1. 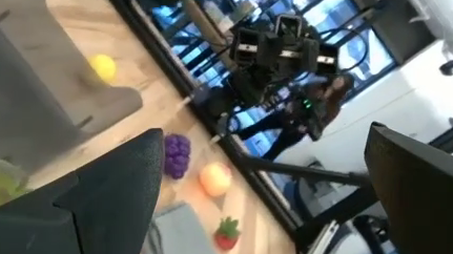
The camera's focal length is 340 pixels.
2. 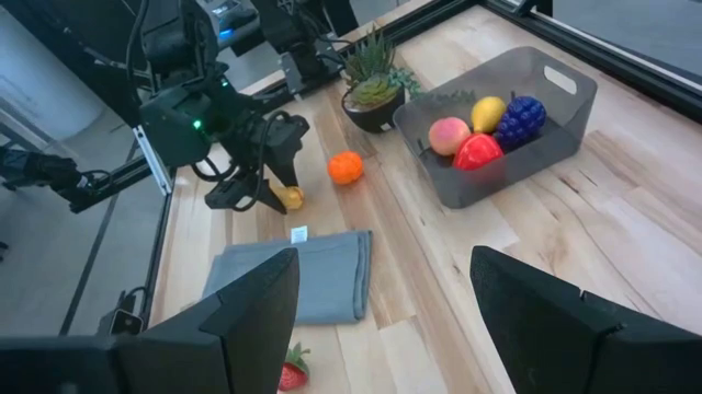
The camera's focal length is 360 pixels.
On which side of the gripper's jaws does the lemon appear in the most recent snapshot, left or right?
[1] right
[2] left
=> 1
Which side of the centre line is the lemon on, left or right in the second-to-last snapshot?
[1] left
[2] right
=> 1
